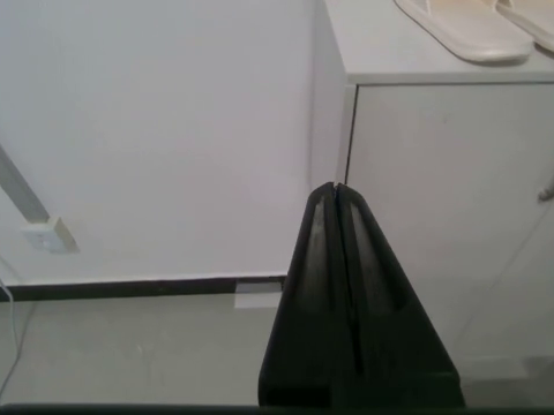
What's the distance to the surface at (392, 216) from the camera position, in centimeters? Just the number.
46
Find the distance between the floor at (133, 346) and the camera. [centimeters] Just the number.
102
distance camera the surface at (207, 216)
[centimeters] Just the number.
90
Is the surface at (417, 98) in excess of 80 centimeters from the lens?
No.
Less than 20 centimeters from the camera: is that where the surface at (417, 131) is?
No.
